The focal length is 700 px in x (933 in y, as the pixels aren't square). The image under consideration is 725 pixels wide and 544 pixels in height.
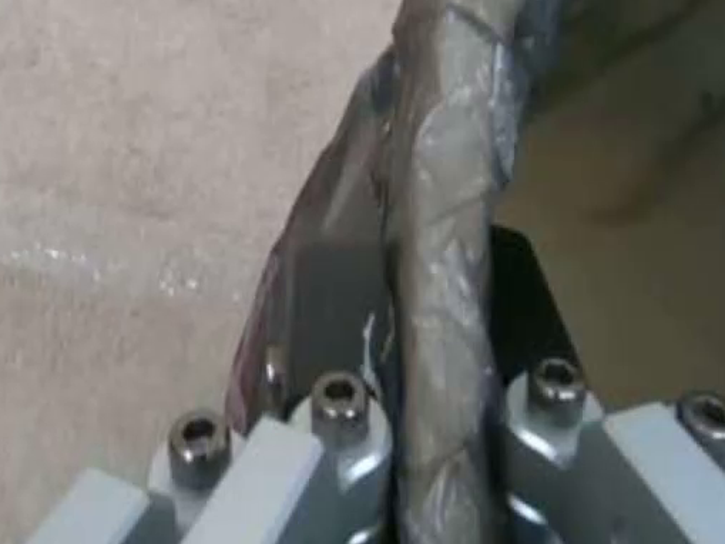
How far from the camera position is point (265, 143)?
1.825 feet

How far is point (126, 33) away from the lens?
532 millimetres

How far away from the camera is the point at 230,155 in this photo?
53.6 cm

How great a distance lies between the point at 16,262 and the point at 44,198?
0.135 ft

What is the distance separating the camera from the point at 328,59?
0.617 m

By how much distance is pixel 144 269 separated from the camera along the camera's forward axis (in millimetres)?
471

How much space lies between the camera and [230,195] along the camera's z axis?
0.523 m

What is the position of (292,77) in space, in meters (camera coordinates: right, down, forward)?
(-0.061, -0.126, 0.593)

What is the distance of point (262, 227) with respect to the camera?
52.5cm

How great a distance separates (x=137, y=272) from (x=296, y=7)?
25.7 cm

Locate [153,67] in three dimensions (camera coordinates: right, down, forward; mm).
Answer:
(-165, -121, 533)

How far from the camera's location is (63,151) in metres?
0.474

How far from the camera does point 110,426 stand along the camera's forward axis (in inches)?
16.74

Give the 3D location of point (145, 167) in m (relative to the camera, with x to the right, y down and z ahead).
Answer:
(-0.159, -0.058, 0.499)
